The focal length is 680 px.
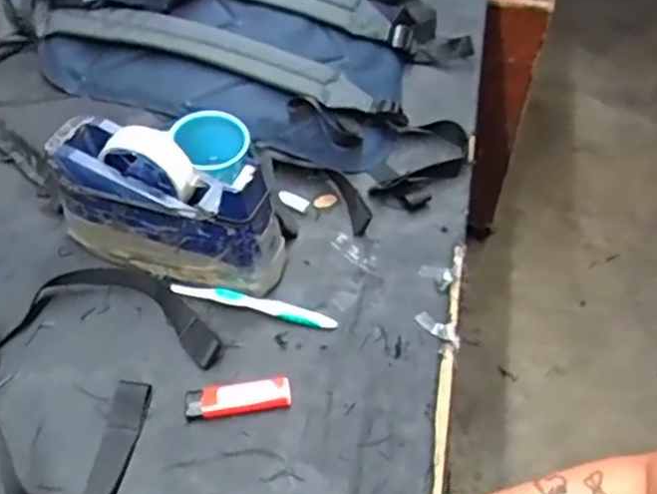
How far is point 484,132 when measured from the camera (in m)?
1.535

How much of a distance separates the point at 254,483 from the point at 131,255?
235mm

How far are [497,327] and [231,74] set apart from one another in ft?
3.416

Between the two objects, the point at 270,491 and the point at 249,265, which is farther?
the point at 249,265

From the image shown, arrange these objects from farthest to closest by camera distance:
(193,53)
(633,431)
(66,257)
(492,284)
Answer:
(492,284) → (633,431) → (193,53) → (66,257)

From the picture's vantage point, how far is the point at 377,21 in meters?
0.821

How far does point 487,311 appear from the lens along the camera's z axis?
1.600 meters

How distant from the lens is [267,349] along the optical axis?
0.572 m

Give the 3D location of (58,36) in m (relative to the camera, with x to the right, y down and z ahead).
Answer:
(-0.315, -0.245, 0.768)

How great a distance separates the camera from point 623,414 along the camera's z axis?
1.511 metres

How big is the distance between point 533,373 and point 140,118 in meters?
1.110

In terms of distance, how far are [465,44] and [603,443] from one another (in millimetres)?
995

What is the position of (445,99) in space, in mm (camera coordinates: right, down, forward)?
(145, -184, 840)

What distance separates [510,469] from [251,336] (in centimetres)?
97.8

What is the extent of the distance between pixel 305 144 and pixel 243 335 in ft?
0.750

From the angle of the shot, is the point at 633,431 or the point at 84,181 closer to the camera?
the point at 84,181

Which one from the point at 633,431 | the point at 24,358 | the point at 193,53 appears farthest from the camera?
the point at 633,431

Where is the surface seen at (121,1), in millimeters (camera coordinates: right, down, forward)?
(-239, -282, 759)

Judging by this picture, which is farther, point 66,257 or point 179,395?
point 66,257

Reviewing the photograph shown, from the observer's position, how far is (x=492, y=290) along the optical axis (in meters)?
1.645

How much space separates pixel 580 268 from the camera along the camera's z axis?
5.723 ft

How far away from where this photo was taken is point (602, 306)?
1626 millimetres

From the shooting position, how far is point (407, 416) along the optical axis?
533 millimetres
